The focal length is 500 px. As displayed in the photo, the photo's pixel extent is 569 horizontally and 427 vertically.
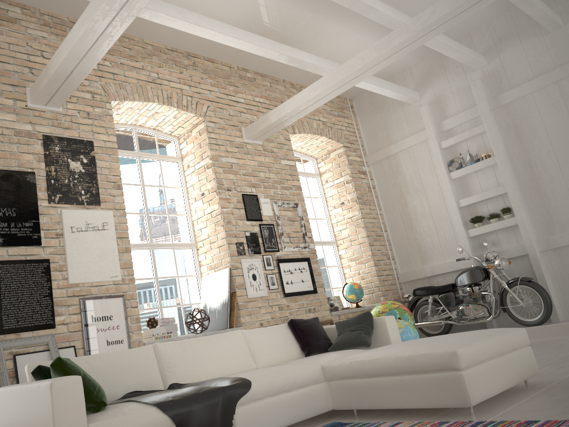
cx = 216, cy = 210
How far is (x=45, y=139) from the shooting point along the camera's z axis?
17.4 feet

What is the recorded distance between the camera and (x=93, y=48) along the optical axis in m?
4.58

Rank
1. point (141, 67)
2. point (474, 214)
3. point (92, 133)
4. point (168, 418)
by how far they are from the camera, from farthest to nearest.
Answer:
point (474, 214)
point (141, 67)
point (92, 133)
point (168, 418)

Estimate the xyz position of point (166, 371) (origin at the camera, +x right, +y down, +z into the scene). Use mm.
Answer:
(-381, 1240, 3838)

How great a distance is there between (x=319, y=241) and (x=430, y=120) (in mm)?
2744

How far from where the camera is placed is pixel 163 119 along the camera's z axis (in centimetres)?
689

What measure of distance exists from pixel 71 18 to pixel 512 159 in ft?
21.5

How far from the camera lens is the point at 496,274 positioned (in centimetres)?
708

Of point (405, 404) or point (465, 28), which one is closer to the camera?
point (405, 404)

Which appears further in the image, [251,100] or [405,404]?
[251,100]

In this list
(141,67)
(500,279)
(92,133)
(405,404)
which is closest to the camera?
(405,404)

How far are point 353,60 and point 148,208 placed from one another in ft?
10.5

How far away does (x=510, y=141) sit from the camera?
7459 millimetres

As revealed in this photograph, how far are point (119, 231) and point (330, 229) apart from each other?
4752 millimetres

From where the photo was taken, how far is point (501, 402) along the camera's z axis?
10.9 ft

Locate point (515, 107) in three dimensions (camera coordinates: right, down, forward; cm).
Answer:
(449, -156, 742)

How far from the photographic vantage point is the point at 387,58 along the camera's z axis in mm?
5734

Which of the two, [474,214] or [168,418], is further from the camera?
[474,214]

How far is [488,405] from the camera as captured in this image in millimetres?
3285

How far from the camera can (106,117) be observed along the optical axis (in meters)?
5.90

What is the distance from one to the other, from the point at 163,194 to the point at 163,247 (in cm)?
79

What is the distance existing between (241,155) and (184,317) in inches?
95.7

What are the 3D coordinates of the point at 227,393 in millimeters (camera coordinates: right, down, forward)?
(73, 1174, 3180)
